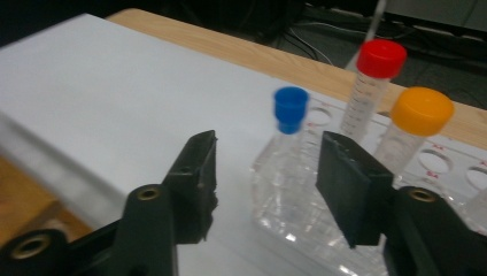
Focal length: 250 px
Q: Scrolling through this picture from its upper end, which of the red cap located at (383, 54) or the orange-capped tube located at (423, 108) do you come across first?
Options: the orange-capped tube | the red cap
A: the red cap
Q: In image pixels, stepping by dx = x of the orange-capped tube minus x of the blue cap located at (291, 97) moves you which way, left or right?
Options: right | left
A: right
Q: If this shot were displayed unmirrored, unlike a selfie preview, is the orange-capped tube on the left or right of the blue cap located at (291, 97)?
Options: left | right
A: right
